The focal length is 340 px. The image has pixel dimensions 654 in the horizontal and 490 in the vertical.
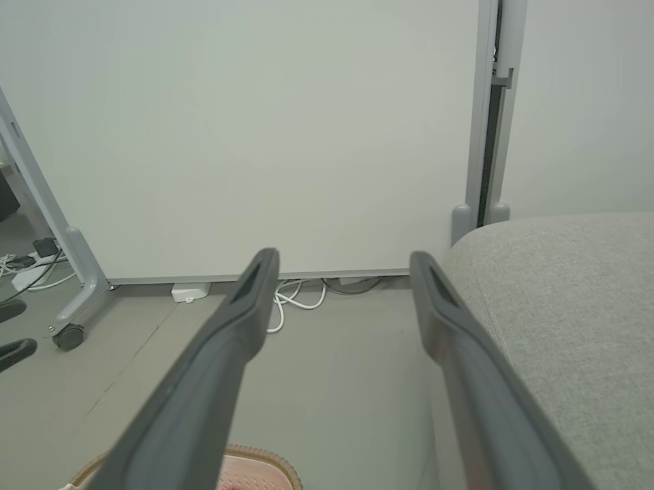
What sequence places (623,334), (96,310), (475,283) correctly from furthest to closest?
(96,310) → (475,283) → (623,334)

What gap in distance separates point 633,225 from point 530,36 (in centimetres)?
37.4

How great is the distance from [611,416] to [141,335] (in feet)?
3.022

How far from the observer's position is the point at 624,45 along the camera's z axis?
1.658ft

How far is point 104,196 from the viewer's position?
2.659ft

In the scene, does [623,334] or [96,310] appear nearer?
[623,334]

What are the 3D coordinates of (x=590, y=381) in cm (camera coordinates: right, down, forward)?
(17.4, 9.1, 20.7)

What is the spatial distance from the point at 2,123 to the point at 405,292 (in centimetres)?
99.5

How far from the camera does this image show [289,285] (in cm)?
93.5

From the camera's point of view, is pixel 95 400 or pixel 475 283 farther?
pixel 95 400

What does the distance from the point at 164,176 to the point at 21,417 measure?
1.869 feet

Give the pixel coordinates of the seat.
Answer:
[629,306]

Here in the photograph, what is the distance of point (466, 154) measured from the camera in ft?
2.113

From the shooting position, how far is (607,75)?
20.96 inches

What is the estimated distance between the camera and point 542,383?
22.1 cm

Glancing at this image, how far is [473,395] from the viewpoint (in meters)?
0.062

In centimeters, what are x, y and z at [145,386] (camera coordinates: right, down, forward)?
(-37.7, 29.3, 70.7)

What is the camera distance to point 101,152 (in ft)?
2.460
